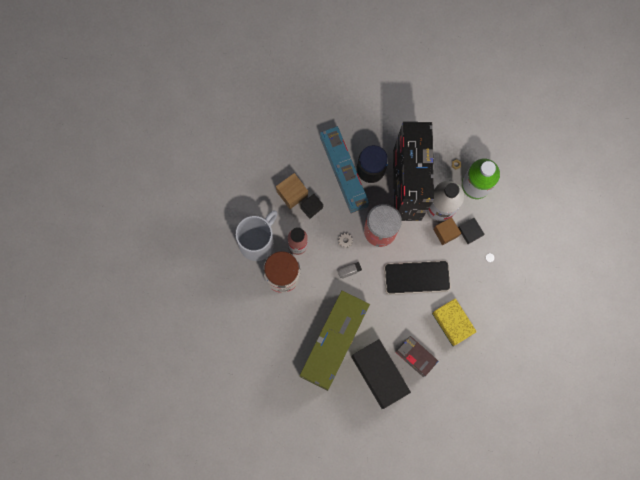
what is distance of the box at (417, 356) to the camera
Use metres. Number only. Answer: 2.06
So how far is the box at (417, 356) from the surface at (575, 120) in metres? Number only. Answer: 0.66
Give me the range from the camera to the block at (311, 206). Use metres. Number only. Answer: 2.12
